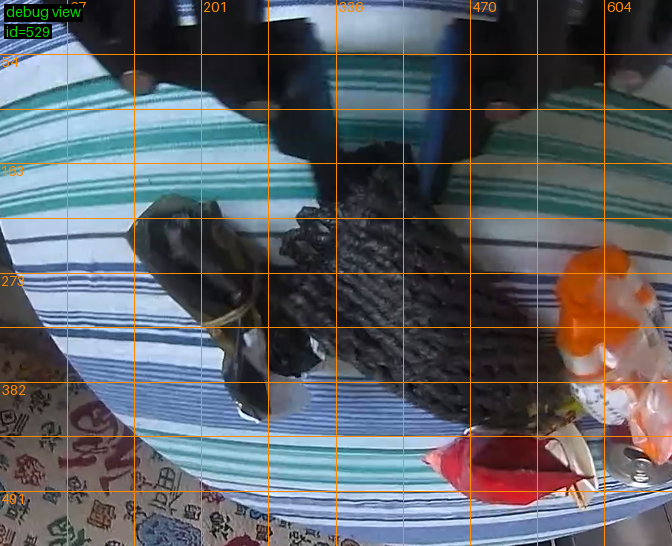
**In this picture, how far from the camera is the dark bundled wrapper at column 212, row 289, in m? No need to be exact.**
~0.13 m

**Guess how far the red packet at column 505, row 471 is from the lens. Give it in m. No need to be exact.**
~0.13 m

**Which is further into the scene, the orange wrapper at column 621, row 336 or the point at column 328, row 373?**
the point at column 328, row 373

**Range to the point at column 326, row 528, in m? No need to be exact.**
~0.32 m

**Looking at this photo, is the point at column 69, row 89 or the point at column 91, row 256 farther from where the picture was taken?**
the point at column 91, row 256

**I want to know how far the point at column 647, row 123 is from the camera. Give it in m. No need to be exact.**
~0.11 m

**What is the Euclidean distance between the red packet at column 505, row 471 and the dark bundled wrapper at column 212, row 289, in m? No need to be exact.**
~0.12 m

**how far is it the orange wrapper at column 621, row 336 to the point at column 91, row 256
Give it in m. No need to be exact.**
~0.21 m

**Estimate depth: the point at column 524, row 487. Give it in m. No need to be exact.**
~0.12 m

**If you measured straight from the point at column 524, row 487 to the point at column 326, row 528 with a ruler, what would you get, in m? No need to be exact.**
~0.25 m

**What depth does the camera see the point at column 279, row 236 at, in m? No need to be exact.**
~0.15 m

